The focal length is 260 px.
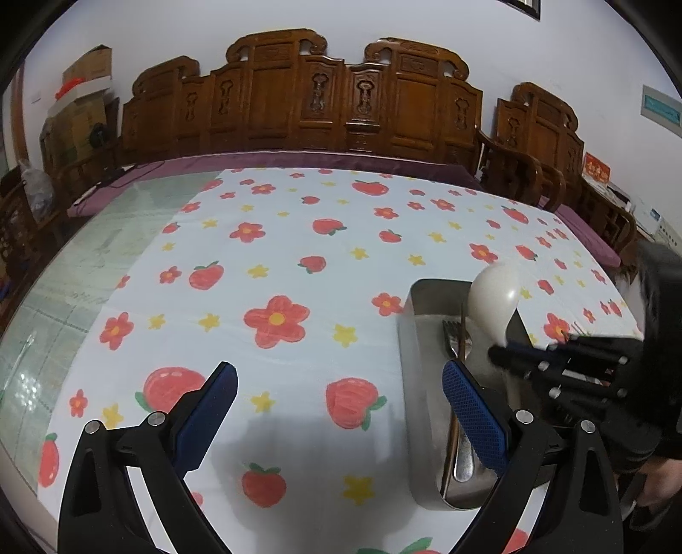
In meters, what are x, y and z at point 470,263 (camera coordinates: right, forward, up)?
(0.198, 0.364, 0.040)

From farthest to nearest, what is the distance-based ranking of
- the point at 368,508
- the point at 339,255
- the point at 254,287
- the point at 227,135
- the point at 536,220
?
the point at 227,135 > the point at 536,220 > the point at 339,255 > the point at 254,287 > the point at 368,508

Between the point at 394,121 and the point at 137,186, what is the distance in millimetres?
1095

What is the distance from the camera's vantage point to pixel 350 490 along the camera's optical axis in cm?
15.5

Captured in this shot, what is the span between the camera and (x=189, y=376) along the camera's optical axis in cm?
21.1

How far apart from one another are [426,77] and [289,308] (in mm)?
1293

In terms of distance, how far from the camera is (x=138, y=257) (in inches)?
13.03

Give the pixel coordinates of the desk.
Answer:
[98, 255]

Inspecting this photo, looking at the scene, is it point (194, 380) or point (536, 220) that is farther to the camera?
point (536, 220)

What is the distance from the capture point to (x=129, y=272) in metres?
0.304

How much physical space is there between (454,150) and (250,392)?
4.349 ft

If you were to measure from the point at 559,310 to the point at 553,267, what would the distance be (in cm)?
13.4

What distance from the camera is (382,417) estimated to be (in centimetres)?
20.2

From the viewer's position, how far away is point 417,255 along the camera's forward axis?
0.366m

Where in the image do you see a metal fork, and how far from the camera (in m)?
[453,337], 0.249 m

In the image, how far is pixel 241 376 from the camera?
0.219m

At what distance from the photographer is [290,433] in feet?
0.611

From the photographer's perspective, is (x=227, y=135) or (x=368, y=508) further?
(x=227, y=135)

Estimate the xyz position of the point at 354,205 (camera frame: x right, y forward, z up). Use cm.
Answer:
(2.6, 46.4, 15.5)
